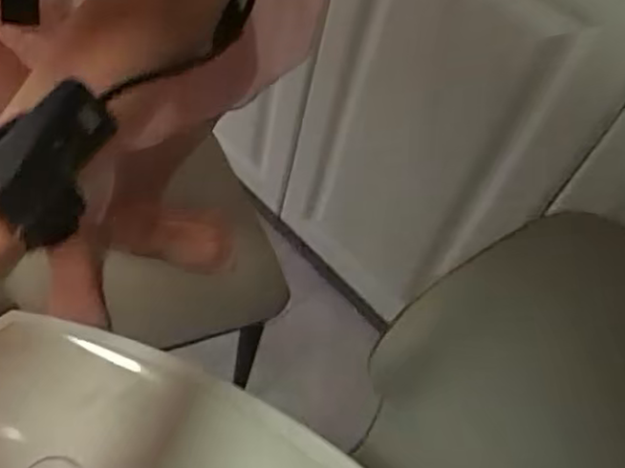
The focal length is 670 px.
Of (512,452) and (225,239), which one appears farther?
(225,239)

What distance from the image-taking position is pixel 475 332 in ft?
3.05

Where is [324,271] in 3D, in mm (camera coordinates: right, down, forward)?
(15, 74, 1378)

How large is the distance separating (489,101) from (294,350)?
663mm

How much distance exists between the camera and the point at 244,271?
1.01 metres

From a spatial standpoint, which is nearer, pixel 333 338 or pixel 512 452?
pixel 512 452

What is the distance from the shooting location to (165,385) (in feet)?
1.86

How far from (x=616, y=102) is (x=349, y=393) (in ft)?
2.37

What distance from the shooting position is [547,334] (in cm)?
86.9

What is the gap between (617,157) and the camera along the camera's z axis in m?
0.80

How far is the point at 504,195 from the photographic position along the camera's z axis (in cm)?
92.9

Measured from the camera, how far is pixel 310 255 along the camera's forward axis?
1.40m

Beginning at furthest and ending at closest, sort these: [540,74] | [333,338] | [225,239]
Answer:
[333,338], [225,239], [540,74]

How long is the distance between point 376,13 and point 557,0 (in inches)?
9.33

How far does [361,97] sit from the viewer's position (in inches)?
41.37

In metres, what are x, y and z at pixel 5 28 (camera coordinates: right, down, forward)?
(-0.259, -0.174, 0.521)

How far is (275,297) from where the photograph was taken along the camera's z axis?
1.00 metres

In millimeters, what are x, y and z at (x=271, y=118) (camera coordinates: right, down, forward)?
(-81, -215, 1245)

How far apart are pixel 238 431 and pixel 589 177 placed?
50.7 cm

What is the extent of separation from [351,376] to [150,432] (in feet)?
2.59

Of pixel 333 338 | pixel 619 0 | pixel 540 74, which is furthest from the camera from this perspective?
pixel 333 338

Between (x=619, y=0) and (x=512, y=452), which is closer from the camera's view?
(x=619, y=0)

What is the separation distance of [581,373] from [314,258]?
2.086 feet
